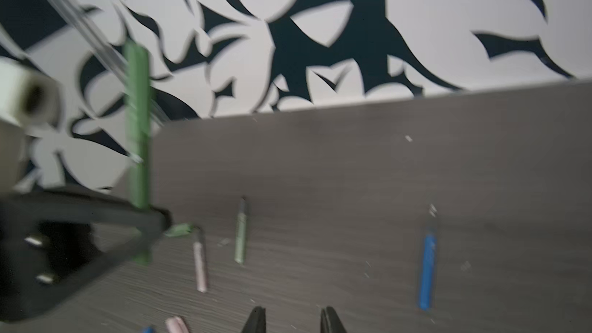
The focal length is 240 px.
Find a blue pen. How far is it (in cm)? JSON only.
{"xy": [431, 226], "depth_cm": 31.8}
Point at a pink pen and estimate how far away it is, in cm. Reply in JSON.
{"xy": [176, 325], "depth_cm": 34.1}
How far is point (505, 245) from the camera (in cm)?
27.9
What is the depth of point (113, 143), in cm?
70.7
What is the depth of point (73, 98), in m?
0.622
